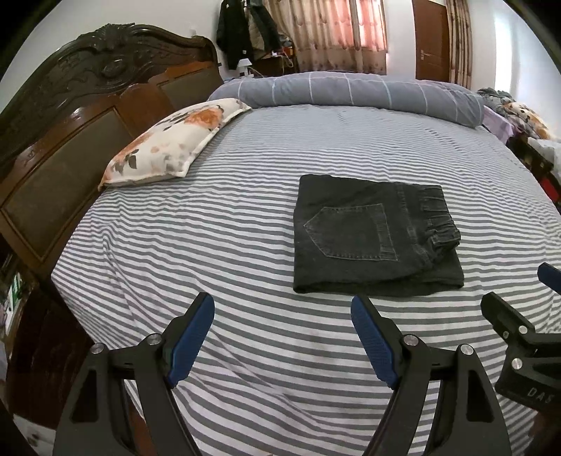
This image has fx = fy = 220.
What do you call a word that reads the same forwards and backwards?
It's called a palindrome.
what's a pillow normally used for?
It supports the head while someone sleeps or rests.
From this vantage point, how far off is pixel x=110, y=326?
270 millimeters
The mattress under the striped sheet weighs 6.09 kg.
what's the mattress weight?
6.09 kg
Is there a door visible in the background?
Yes, a brown one.
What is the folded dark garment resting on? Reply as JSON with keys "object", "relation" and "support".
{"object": "folded dark garment", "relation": "on", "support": "striped bed"}
